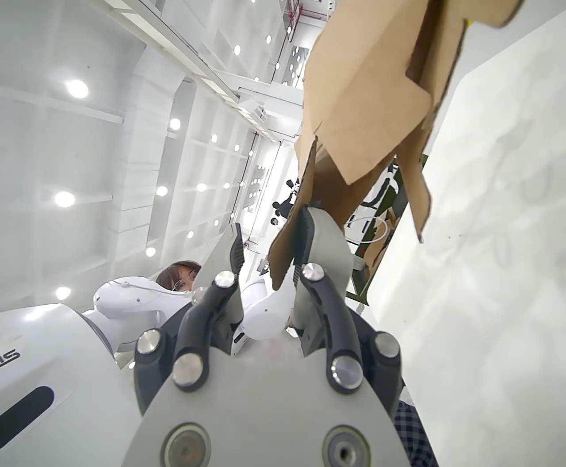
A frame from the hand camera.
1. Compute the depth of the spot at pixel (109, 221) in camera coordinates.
3.82 m.
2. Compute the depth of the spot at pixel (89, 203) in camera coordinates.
3.38 m.
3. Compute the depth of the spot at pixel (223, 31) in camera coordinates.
4.04 m.
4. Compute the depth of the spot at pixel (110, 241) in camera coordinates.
3.86 m.
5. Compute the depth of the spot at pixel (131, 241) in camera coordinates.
4.13 m.
